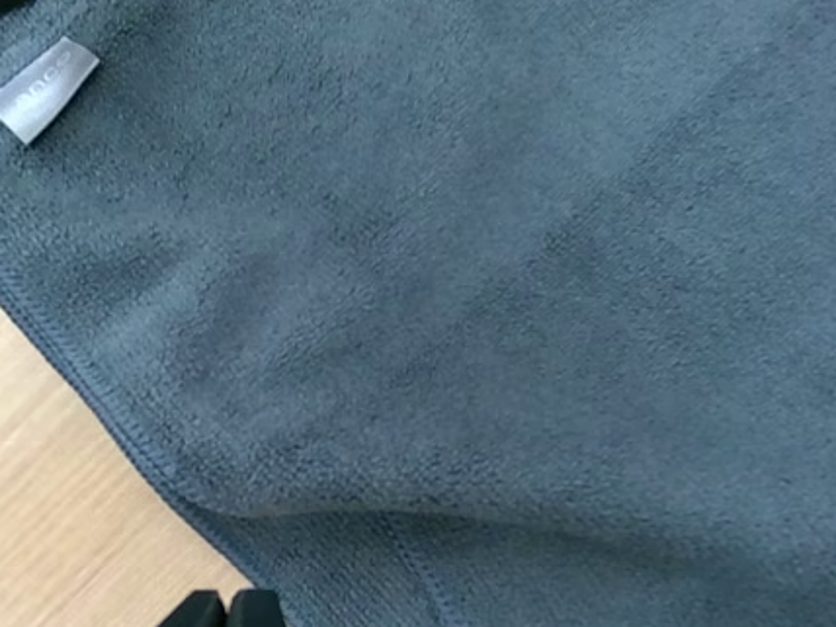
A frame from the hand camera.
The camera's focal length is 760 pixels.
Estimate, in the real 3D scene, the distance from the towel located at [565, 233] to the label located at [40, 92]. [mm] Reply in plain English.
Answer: Going straight from the towel located at [565, 233] to the label located at [40, 92] covers 157 millimetres.
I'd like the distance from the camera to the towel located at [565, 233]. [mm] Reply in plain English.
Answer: The towel located at [565, 233] has a depth from the camera of 205 millimetres.
